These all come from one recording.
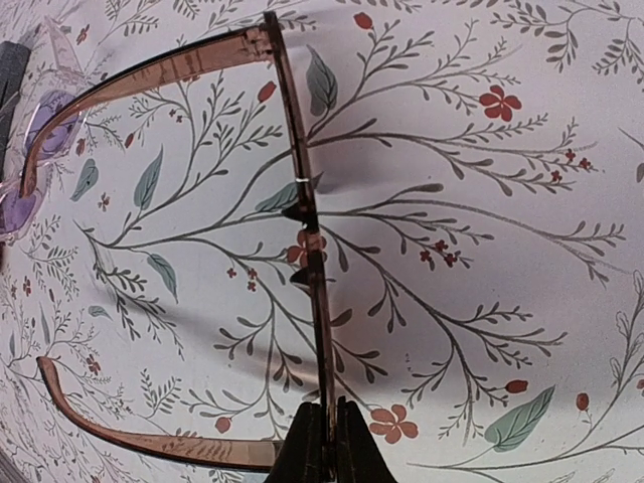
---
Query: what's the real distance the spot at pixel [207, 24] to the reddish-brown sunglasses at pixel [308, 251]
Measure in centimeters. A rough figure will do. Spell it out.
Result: Thirteen centimetres.
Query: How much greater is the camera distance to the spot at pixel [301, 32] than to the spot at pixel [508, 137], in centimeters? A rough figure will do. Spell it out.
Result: Two centimetres.
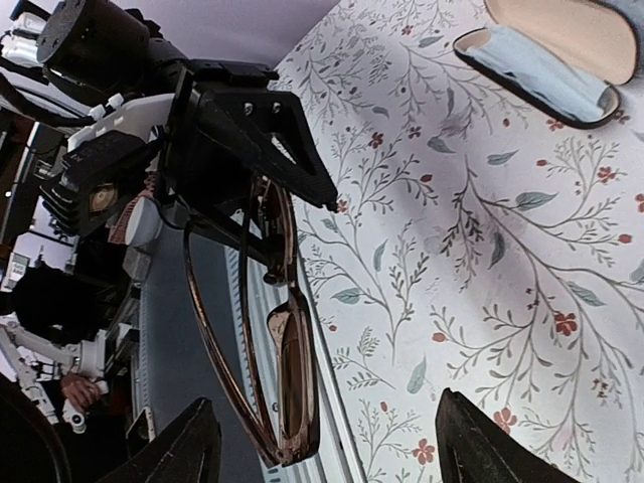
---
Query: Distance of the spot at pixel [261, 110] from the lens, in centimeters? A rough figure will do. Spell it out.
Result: Seventeen centimetres.
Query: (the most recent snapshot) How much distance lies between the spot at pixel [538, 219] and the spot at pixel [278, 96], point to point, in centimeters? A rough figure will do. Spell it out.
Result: Nineteen centimetres.
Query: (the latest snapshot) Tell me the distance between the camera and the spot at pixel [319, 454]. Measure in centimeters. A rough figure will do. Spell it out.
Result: Twenty-seven centimetres.
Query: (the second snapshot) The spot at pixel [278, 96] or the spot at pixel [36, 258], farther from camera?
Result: The spot at pixel [36, 258].
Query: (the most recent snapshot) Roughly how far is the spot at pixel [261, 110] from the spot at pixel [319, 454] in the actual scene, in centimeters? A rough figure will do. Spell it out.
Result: Twenty-eight centimetres.
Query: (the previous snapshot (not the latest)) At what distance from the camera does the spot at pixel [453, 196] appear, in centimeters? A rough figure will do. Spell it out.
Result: Eleven centimetres.
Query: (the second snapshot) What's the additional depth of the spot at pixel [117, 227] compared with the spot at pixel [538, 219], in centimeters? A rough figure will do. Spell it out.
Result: Sixty-one centimetres.
